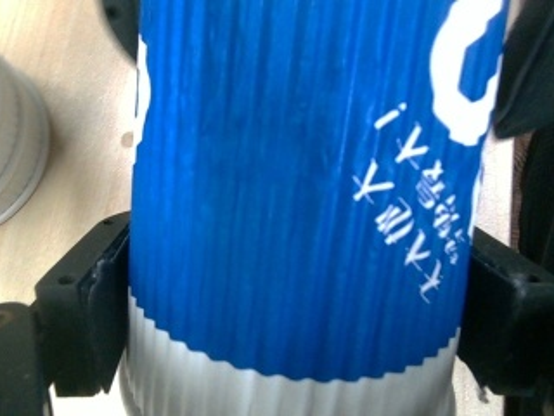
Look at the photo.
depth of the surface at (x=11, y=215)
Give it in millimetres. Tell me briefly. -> Along the camera's viewing axis, the surface at (x=11, y=215) is 133 mm out.
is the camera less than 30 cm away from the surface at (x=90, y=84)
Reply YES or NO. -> YES
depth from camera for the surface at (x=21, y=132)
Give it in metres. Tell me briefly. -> The surface at (x=21, y=132) is at a depth of 0.123 m.
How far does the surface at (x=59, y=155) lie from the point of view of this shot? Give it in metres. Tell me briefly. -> Relative to the camera, the surface at (x=59, y=155) sits at a depth of 0.140 m.
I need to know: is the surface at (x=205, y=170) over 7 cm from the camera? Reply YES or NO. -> NO
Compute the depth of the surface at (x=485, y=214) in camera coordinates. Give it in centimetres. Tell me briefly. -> Seen from the camera, the surface at (x=485, y=214) lies at a depth of 14.8 cm.
